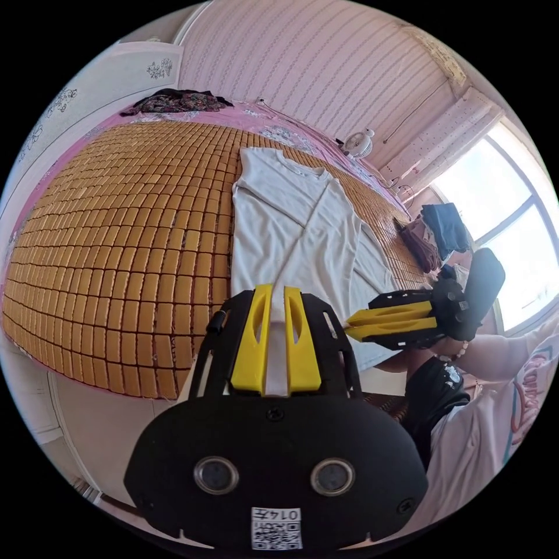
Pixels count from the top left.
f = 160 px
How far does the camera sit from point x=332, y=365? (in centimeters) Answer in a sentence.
In camera coordinates, point x=332, y=365 has a depth of 6.6 centimeters.
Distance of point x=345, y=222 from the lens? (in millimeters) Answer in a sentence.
In this image, the depth of point x=345, y=222 is roughly 487 millimeters.
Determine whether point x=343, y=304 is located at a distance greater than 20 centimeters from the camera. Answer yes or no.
yes
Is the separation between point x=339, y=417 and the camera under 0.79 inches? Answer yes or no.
no
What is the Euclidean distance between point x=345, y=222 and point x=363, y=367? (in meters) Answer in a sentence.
The distance from point x=345, y=222 to point x=363, y=367 is 0.425 meters.
